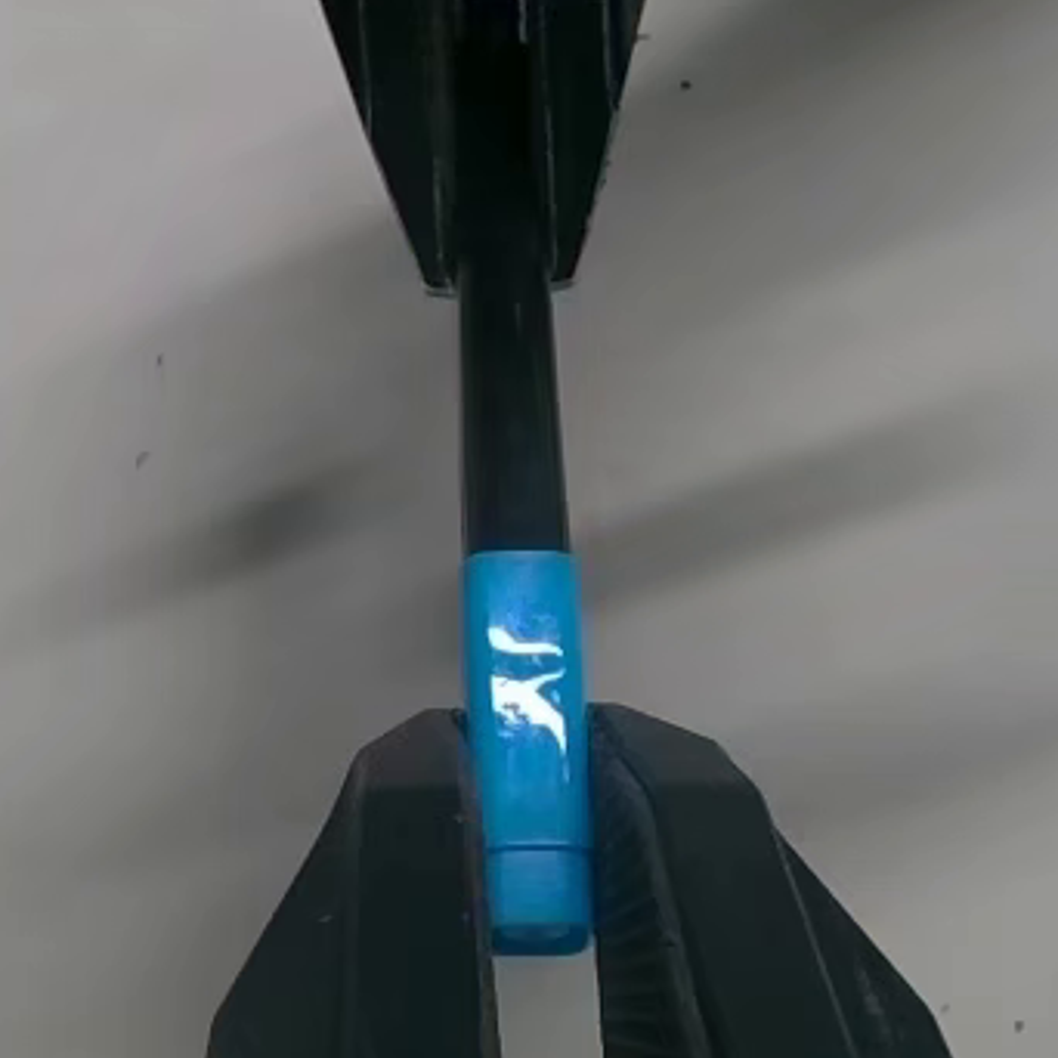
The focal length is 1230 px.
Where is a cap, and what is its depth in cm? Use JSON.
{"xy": [530, 725], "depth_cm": 9.5}
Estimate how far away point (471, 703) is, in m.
0.097
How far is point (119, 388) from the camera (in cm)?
25.2
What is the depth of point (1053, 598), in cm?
14.9
